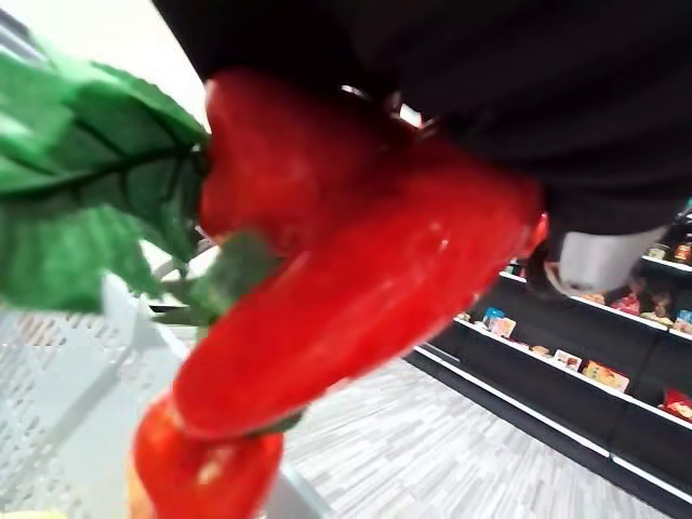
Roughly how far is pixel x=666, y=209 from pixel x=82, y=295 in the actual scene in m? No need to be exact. 0.14
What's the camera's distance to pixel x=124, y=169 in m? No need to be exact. 0.08
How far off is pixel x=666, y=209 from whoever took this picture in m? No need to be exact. 0.07
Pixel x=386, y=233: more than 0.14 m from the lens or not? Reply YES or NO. NO.
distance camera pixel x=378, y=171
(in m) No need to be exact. 0.07
